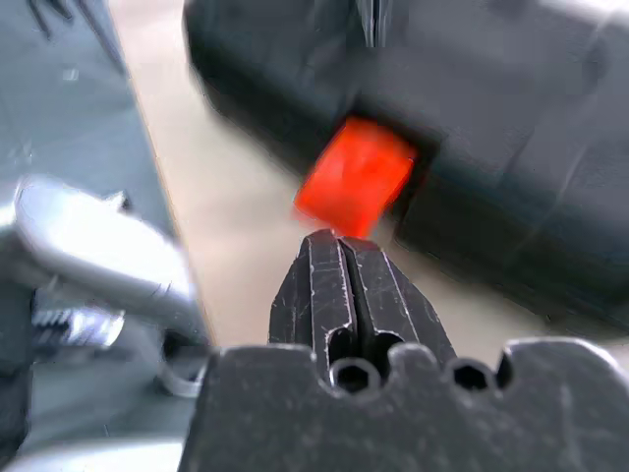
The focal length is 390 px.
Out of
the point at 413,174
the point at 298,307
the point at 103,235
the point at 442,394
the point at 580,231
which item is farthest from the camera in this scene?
the point at 103,235

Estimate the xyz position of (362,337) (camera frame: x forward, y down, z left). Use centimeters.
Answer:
(6.4, 1.7, -0.8)

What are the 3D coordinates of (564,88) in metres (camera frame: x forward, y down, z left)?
(0.140, -0.051, -0.090)

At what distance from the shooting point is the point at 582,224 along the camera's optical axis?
117mm

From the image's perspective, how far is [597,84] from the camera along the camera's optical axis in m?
0.141

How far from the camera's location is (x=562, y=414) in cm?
4.3

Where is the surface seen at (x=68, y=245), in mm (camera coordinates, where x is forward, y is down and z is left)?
(335, 12, 210)

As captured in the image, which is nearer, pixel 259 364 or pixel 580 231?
pixel 259 364

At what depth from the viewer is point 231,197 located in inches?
7.67

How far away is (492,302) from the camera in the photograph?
0.527 feet

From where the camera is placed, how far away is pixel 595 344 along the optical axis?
0.149m

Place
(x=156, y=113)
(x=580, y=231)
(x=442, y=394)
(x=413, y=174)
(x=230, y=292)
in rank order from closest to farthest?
(x=442, y=394), (x=580, y=231), (x=413, y=174), (x=230, y=292), (x=156, y=113)

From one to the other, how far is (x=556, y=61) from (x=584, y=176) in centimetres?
5.4

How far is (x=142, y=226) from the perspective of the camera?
40.4 centimetres

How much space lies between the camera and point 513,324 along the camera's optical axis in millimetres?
157

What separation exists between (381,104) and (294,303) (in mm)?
94

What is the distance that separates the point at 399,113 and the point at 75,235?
319mm

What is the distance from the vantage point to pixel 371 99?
0.139m

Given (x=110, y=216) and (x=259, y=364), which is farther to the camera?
(x=110, y=216)

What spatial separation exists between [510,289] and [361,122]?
83 millimetres

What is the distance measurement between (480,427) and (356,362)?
0.019 meters

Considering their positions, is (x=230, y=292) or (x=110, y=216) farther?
(x=110, y=216)

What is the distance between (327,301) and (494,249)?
92 millimetres
